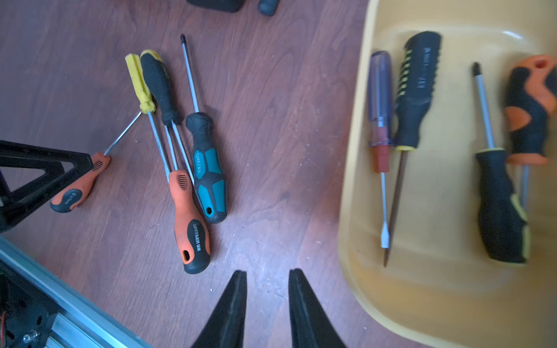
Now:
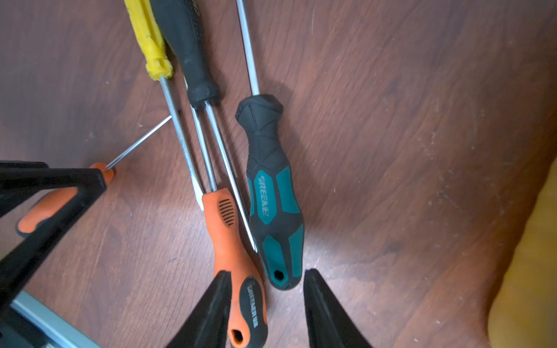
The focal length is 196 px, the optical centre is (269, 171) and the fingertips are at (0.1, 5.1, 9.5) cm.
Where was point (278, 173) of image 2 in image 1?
[206, 151]
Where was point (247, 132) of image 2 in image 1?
[191, 133]
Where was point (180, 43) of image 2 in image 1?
[157, 92]
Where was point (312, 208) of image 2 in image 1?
[237, 178]
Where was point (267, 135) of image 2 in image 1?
[201, 132]
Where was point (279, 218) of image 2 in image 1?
[206, 174]
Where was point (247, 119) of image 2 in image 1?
[190, 125]
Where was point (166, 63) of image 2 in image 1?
[151, 103]
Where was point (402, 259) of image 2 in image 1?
[291, 202]
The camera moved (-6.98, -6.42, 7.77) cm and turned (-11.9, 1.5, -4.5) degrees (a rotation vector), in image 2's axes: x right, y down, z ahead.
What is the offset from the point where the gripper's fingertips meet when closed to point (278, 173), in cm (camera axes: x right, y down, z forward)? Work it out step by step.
Match in image 1: (206, 151)
Lens distortion: small
Corrected for the turn = (206, 151) rotated by (11.9, -1.5, 4.5) degrees = (201, 103)
Disparity in x = 201 − 278 = -77 px
Pixels from centre = 201 − 269 = -68 px
Depth = (focal length × move right − pixels from centre × move ahead) ÷ disparity = (196 × (-6.98) − (-68) × 7.77) ÷ (-77) = (-1368.08 − (-528.36)) ÷ (-77) = -839.72 ÷ (-77) = 10.9 cm
Right of the camera = (x − centre x) × depth ÷ focal length = (278 − 269) × 10.9 ÷ 196 = 0.5 cm
Down from the camera = (y − centre y) × depth ÷ focal length = (173 − 171) × 10.9 ÷ 196 = 0.1 cm
From the fingertips = (right, down, depth) − fingertips = (0.5, 0.1, 10.9) − (0.1, 5.1, 9.5) = (0.4, -5.0, 1.4) cm
Would the fingertips close on that exact spot? no
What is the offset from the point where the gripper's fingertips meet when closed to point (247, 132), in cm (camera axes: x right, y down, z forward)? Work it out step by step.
Match in image 1: (191, 133)
Lens distortion: small
Corrected for the turn = (191, 133) rotated by (11.9, -1.5, 4.5) degrees = (184, 81)
Disparity in x = 184 − 247 = -63 px
Pixels from centre = 184 − 269 = -85 px
Depth = (focal length × move right − pixels from centre × move ahead) ÷ disparity = (196 × (-6.98) − (-85) × 7.77) ÷ (-63) = (-1368.08 − (-660.45)) ÷ (-63) = -707.63 ÷ (-63) = 11.2 cm
Right of the camera ≈ -1.3 cm
Down from the camera ≈ -2.1 cm
From the fingertips = (right, down, depth) − fingertips = (-1.3, -2.1, 11.2) − (0.1, 5.1, 9.5) = (-1.4, -7.2, 1.7) cm
Would the fingertips close on that exact spot? no
